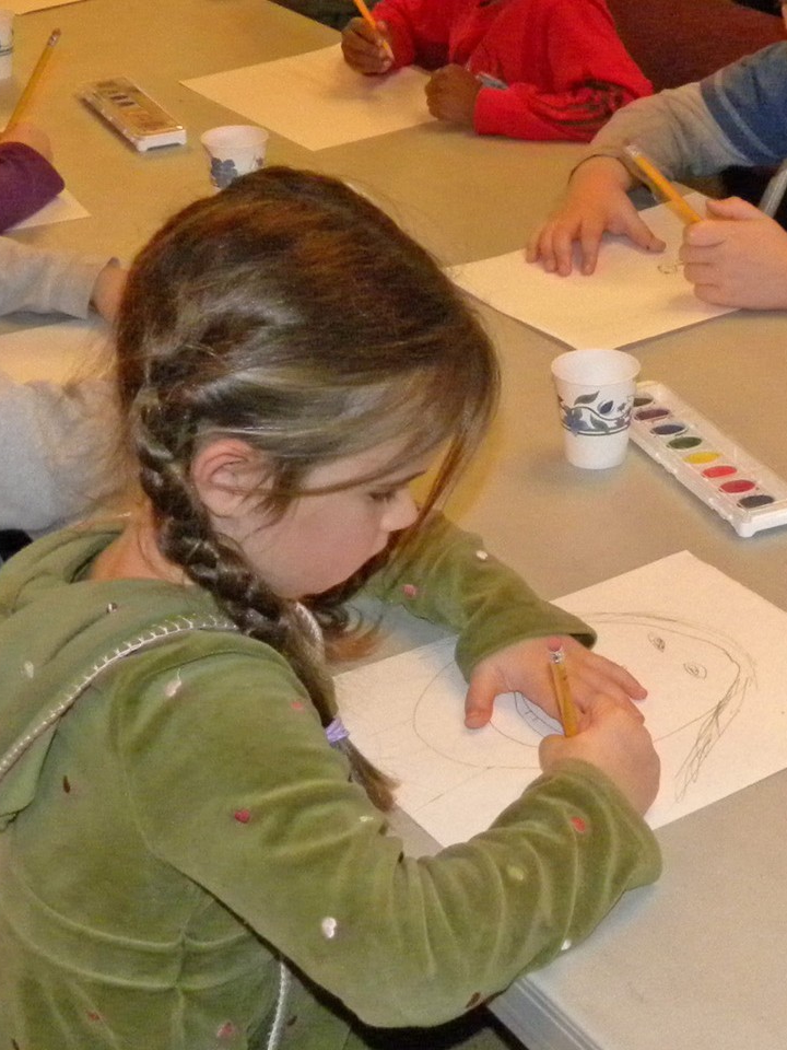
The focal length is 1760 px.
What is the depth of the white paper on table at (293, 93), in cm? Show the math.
Edge pixels: (183, 82), (431, 120)
True size ≈ 33.5 cm
Size in pixels = √((431 − 183)² + (120 − 82)²) = 251 px
Distance from the camera = focal length × true size / size in pixels = 1760 × 33.5 / 251 = 234.9 cm
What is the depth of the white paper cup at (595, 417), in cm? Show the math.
Edge pixels: (595, 349), (595, 470)
True size ≈ 9.6 cm
Size in pixels = 470 − 349 = 121 px
Distance from the camera = focal length × true size / size in pixels = 1760 × 9.6 / 121 = 139.6 cm
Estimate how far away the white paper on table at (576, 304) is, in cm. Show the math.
Edge pixels: (462, 288), (680, 223)
True size ≈ 22.8 cm
Size in pixels = √((680 − 462)² + (288 − 223)²) = 227 px
Distance from the camera = focal length × true size / size in pixels = 1760 × 22.8 / 227 = 176.8 cm
